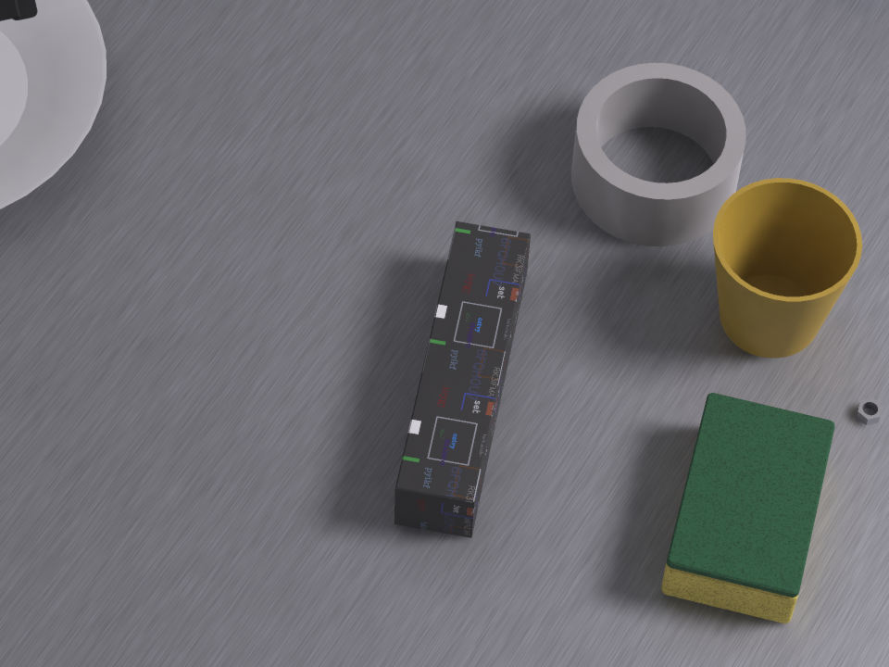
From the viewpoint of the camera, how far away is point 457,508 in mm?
1471

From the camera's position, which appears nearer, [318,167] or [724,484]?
[724,484]

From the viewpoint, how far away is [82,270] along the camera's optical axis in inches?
62.40

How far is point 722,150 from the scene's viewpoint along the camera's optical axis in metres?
1.607

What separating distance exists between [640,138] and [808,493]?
0.912ft

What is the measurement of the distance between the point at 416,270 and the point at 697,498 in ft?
0.759

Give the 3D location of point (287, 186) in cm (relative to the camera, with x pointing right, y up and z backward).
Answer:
(-9.3, 8.7, -162.1)

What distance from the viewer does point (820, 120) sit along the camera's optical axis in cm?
165.7

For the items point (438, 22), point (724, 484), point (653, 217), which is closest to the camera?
point (724, 484)

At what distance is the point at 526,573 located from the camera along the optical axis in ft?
4.878

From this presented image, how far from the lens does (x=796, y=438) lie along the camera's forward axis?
149.3 centimetres

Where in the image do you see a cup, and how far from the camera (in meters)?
(783,260), 1.581 meters

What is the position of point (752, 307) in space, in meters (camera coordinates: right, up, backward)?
(0.170, 0.015, -1.512)

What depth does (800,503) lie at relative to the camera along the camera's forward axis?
1.471m

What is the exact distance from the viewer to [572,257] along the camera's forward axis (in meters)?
1.599

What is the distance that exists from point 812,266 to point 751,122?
0.125m

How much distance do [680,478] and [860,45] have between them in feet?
1.092
